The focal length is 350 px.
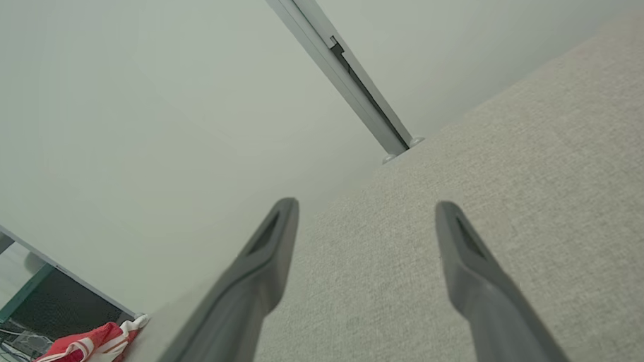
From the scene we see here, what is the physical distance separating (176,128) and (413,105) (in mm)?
504

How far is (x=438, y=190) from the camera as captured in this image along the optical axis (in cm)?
29.8

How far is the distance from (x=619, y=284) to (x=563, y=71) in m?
0.250

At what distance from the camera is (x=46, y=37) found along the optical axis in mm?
736

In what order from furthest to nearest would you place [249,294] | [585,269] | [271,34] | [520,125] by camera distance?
[271,34] → [520,125] → [585,269] → [249,294]

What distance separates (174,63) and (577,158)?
0.711m

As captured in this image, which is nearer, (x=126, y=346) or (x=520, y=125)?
(x=520, y=125)

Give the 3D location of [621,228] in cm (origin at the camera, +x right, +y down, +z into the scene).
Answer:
(15.8, 2.5, 16.1)

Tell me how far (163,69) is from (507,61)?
0.657m

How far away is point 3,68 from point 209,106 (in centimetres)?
44.0

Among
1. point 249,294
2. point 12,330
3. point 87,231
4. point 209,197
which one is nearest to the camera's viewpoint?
point 249,294

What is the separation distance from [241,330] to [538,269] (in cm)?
17.5

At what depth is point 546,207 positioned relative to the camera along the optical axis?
0.666 feet

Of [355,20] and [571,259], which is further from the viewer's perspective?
[355,20]

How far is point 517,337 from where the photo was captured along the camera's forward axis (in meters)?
0.060

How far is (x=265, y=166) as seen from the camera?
80.6 cm

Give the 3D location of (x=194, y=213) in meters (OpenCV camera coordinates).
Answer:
(-0.313, 0.081, 0.911)

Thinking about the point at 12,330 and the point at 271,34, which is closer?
the point at 271,34

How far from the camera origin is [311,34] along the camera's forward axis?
646mm

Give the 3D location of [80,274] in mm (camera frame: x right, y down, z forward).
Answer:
(-711, 277, 1103)

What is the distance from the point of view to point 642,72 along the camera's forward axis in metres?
0.232

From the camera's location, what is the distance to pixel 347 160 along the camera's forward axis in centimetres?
76.4

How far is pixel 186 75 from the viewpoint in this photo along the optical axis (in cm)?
72.8
